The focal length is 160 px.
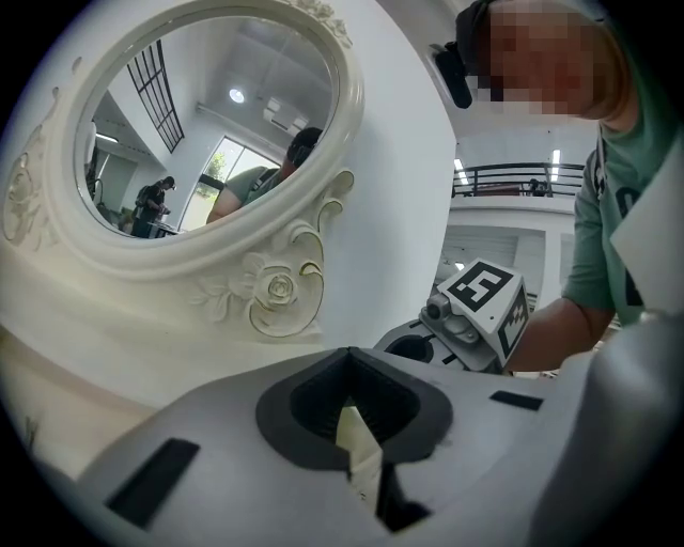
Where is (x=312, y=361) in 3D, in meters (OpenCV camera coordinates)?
(-0.017, 0.050, 0.082)

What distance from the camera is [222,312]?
0.616ft

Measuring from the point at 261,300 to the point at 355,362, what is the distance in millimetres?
165

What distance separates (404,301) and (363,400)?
0.487 metres

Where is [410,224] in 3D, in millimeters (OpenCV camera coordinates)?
(210, -148, 472)

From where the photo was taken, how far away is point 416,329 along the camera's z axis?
0.172m

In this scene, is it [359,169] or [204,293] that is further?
[359,169]

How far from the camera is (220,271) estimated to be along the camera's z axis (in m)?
0.180

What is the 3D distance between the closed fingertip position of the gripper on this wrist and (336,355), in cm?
2.3

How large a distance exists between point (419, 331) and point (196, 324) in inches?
11.23

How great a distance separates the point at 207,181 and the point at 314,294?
24.0 cm

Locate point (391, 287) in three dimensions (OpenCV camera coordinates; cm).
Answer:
(13.9, 4.6, 45.6)

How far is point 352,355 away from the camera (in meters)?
0.092

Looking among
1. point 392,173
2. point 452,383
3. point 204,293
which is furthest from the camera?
point 392,173

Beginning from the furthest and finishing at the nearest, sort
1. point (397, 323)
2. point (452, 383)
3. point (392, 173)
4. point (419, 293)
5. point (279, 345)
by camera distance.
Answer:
point (419, 293) > point (397, 323) > point (392, 173) > point (279, 345) > point (452, 383)

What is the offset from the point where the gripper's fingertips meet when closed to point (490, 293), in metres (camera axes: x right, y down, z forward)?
(0.122, -0.034, 0.004)

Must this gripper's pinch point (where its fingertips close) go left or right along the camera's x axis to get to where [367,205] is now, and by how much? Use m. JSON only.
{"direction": "right", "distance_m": 0.043}

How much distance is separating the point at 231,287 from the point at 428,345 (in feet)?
0.820

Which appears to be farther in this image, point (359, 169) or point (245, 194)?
point (359, 169)

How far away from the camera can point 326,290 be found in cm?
30.8

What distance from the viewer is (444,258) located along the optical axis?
371.0 centimetres

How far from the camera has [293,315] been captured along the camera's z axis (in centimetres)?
25.4

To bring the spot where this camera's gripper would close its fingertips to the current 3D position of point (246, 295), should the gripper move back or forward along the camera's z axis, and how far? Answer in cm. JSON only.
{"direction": "forward", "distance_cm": 9.2}

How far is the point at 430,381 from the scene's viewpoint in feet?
0.181

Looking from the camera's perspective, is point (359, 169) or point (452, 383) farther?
point (359, 169)

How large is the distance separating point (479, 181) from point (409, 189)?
2897 millimetres

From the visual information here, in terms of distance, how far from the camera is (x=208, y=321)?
0.583 ft
